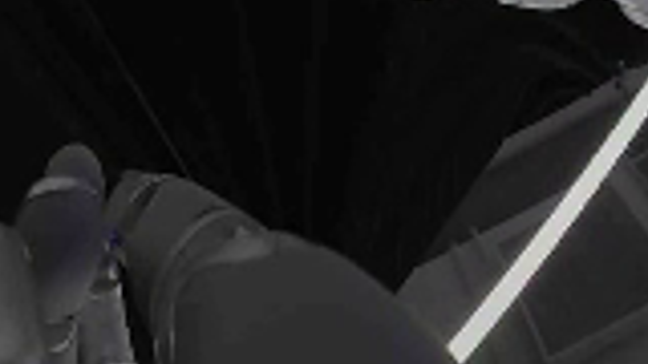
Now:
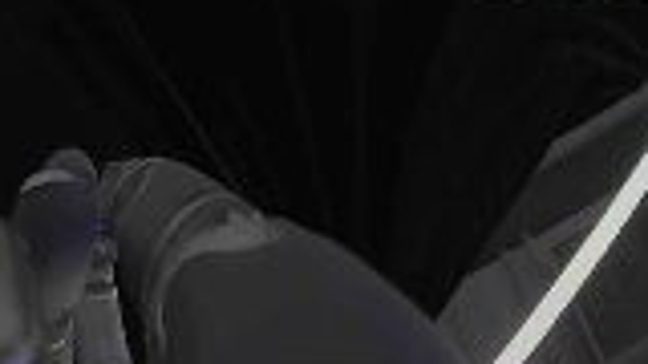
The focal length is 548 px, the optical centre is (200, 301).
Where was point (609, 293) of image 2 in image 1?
[554, 290]
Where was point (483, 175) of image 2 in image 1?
[434, 168]
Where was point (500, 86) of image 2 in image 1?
[454, 80]
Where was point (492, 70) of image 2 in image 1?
[446, 63]
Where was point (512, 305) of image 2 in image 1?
[458, 298]
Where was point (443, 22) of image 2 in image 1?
[399, 12]
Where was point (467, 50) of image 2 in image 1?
[423, 42]
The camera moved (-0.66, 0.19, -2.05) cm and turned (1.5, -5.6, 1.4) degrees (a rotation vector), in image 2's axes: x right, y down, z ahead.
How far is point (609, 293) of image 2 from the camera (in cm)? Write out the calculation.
Match in image 1: (554, 290)
Lens distortion: too large to triangulate
Depth ≈ 198.9 cm
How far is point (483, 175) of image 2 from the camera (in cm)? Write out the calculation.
Match in image 1: (434, 168)
Lens distortion: too large to triangulate
Depth ≈ 120.6 cm
